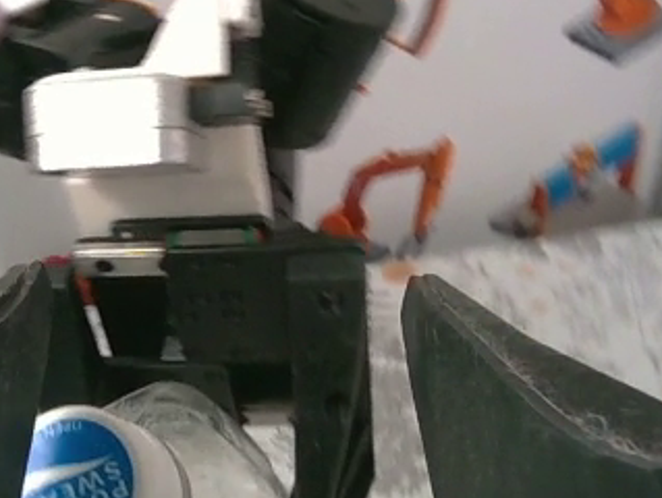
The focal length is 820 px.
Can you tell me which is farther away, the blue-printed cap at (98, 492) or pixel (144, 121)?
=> Pixel (144, 121).
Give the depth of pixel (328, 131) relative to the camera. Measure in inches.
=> 12.0 inches.
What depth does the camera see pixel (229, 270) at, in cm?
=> 24.2 centimetres.
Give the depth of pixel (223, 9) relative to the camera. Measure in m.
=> 0.206 metres.
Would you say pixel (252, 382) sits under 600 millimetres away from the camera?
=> Yes.
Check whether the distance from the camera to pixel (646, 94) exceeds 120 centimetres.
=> No.
